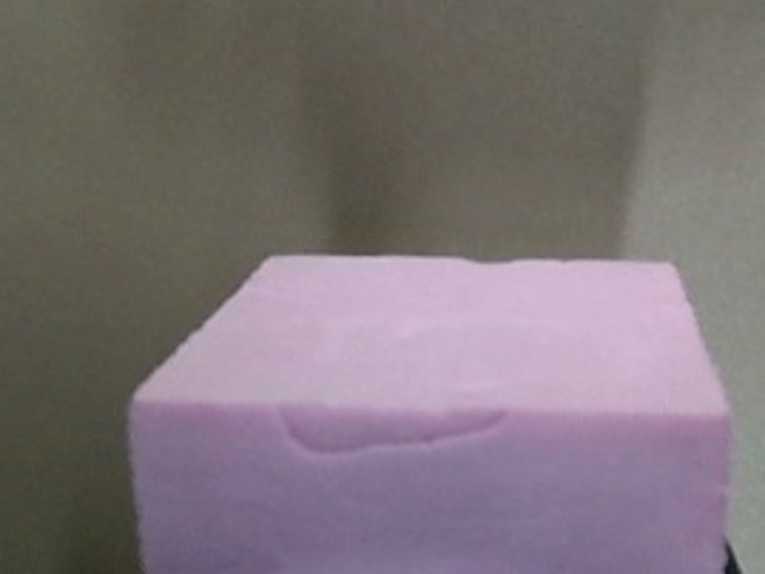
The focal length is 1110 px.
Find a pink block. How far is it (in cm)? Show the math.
Position in the image: (436, 478)
Edges: (143, 551), (723, 551)
Apparent size = 723 − 143 = 580 px
True size ≈ 6.2 cm
Depth = focal length × true size / apparent size = 1110 × 6.2 / 580 = 11.9 cm
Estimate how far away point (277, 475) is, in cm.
11.4
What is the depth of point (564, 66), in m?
0.237
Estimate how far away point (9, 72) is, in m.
0.243
